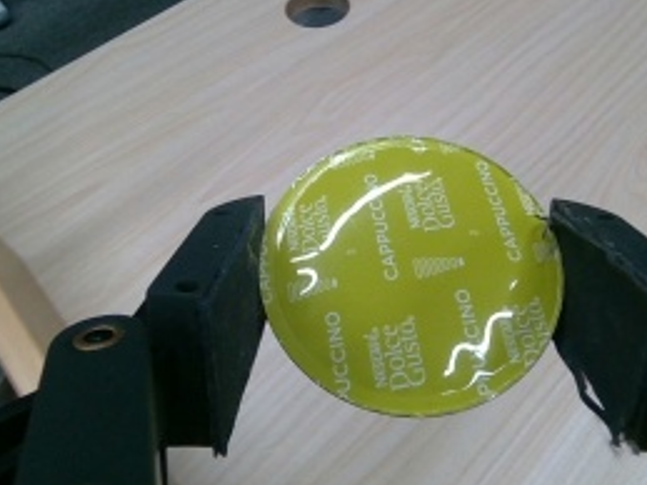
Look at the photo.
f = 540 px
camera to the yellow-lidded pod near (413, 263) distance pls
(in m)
roughly 0.086 meters
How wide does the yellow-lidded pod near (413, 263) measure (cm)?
roughly 4.8 centimeters
